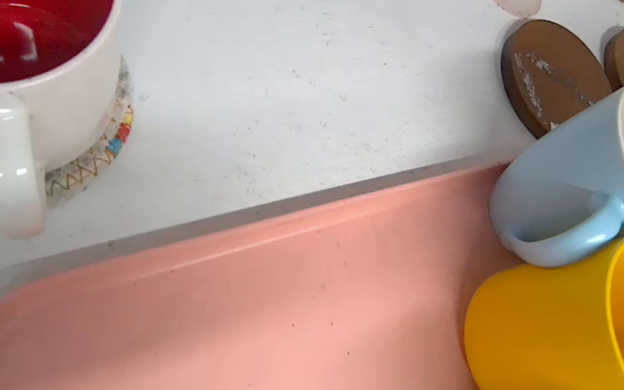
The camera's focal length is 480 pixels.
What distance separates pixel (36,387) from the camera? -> 19.7 centimetres
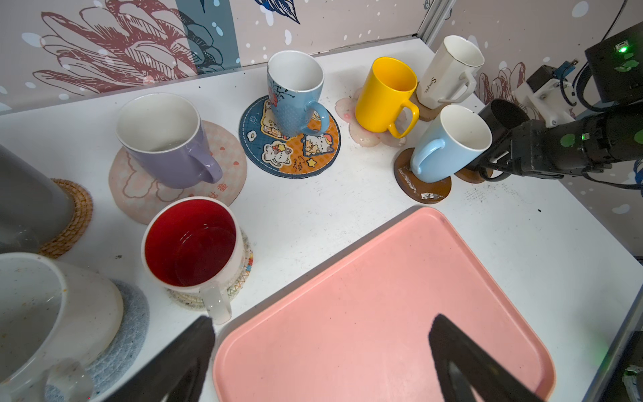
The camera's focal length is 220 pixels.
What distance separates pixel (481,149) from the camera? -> 31.3 centimetres
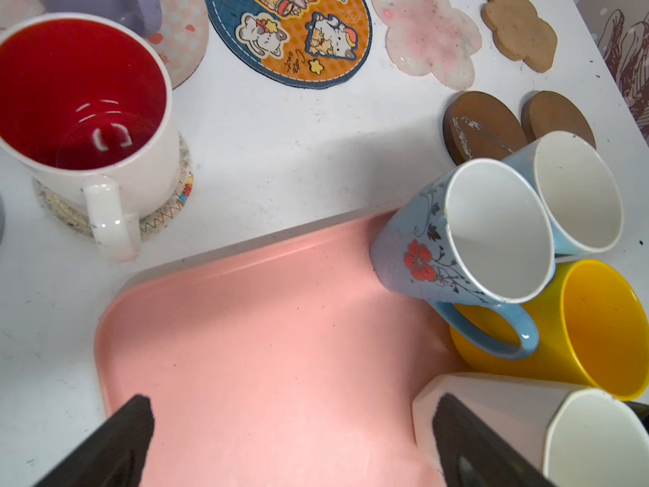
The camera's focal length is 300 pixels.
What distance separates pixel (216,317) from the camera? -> 21.2 centimetres
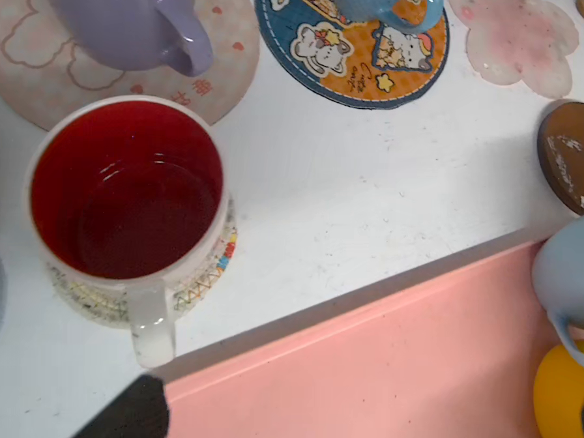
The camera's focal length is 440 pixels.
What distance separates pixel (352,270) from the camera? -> 31.4 centimetres
